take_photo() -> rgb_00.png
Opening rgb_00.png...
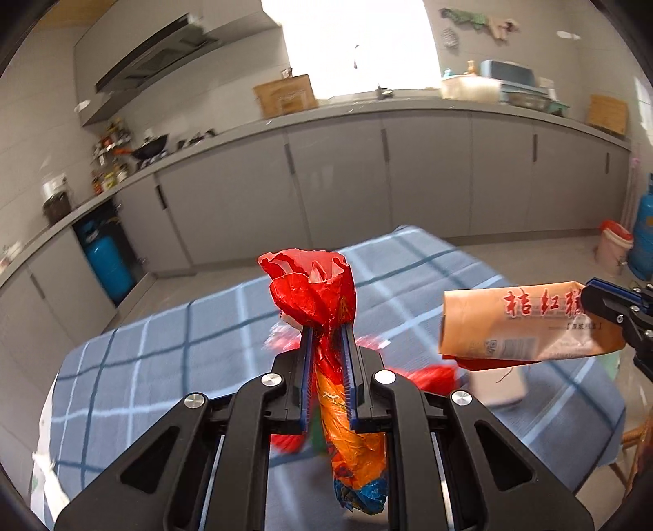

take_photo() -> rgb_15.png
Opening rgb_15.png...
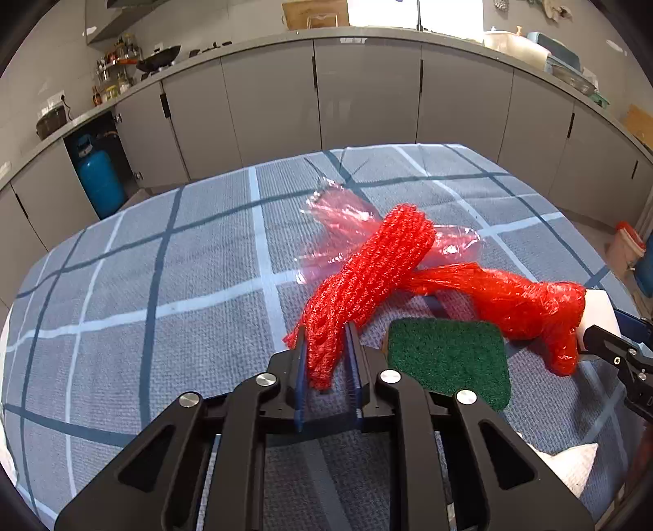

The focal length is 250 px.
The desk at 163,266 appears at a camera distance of 20 centimeters.
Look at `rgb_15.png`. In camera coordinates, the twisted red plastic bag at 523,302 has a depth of 11 centimeters.
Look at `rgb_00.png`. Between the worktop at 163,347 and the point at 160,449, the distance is 38 centimeters.
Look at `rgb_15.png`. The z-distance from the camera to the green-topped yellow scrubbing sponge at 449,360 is 11 centimeters.
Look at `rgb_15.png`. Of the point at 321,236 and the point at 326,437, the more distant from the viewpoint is the point at 321,236.
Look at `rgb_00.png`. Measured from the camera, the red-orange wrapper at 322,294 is 11 centimeters away.
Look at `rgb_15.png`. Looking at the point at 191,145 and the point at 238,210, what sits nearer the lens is the point at 238,210.
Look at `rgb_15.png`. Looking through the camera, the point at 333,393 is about 12 centimeters away.
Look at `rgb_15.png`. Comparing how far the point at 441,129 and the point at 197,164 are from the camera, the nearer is the point at 441,129.
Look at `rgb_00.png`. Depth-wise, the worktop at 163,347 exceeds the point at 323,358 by 22 centimeters.
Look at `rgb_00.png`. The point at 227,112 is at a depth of 142 centimeters.
